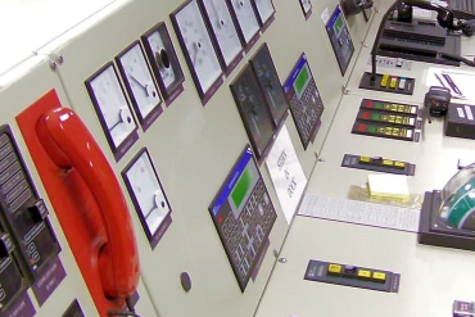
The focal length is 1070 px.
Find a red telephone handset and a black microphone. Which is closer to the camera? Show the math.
Red telephone handset: pixel (103, 191), depth ≈ 113.1 cm
Black microphone: pixel (394, 5), depth ≈ 233.7 cm
Compare the depths: 113.1 < 233.7
Answer: red telephone handset
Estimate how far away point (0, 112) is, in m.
1.10
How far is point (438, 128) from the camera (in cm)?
210.9
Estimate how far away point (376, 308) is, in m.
1.54
